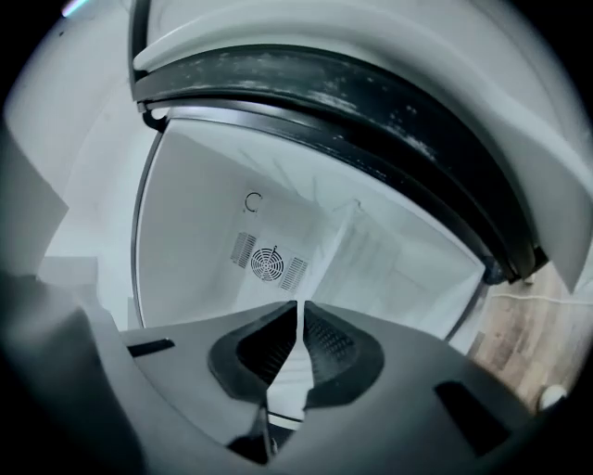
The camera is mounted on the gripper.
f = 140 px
Q1. Find the real distance, not the image one, between the spot at pixel (x=283, y=229) and the spot at pixel (x=228, y=177).
1) 158 mm 2) 28 mm 3) 50 mm 4) 89 mm
A1. 1)

Q2. In this picture, how far from the camera is the spot at pixel (x=409, y=267)?
1) 102 mm 2) 195 mm
A2. 2)

Q3. How far are the spot at pixel (x=409, y=267) and the spot at pixel (x=268, y=208) from each other?
1) 68 mm 2) 298 mm 3) 32 mm 4) 142 mm
A3. 2)

Q4. Can you tell how far the spot at pixel (x=322, y=216) is from the camera?
1) 539 mm 2) 296 mm
A4. 2)

Q5. Estimate how far the spot at pixel (x=322, y=216) lies from the spot at pixel (x=291, y=256) in the physical scene.
1) 112 mm 2) 23 mm 3) 51 mm
A5. 1)

Q6. Which is the closer of the two, the spot at pixel (x=228, y=177) or the spot at pixel (x=283, y=229)?
1) the spot at pixel (x=283, y=229) 2) the spot at pixel (x=228, y=177)
A6. 2)

Q7. 630 mm — is the spot at pixel (x=291, y=256) closer than that to the camera?
1) Yes 2) No
A7. 1)

Q8. How far does the camera sit from the spot at pixel (x=249, y=260)?
1) 321 mm 2) 646 mm
A8. 1)

